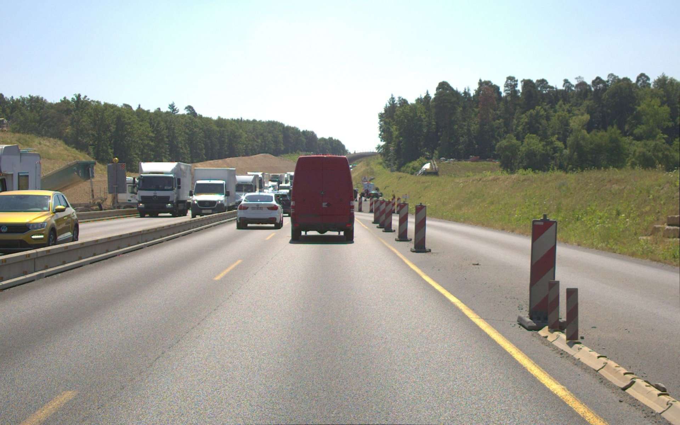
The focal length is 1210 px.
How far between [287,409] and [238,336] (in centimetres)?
440

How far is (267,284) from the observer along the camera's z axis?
778 inches

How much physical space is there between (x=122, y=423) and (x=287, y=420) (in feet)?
3.58

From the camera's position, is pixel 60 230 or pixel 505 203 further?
pixel 505 203

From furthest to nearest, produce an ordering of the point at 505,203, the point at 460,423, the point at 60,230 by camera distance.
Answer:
the point at 505,203 > the point at 60,230 > the point at 460,423

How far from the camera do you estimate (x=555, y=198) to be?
6602cm

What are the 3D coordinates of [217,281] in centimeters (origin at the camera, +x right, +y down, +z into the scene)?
(-202, 122, 2048)

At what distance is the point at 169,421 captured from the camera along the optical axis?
8.08 metres

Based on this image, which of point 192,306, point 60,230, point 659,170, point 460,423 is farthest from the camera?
point 659,170

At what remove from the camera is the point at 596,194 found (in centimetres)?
5808

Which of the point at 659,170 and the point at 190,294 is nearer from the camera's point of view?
the point at 190,294

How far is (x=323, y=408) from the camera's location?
28.5ft

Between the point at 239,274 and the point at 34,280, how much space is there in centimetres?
408

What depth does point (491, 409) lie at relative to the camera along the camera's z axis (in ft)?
28.3

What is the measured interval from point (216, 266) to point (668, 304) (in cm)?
1037

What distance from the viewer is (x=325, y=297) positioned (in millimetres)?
17605

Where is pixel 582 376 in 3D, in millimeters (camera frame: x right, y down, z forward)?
(2056, 1404, 10186)

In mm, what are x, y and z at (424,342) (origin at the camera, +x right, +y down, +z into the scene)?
(891, 1374, 12478)

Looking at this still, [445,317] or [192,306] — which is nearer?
[445,317]

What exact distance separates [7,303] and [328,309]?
176 inches

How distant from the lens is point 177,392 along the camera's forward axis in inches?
367

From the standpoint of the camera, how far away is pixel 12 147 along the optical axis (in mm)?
35777

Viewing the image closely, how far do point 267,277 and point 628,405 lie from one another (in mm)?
13278
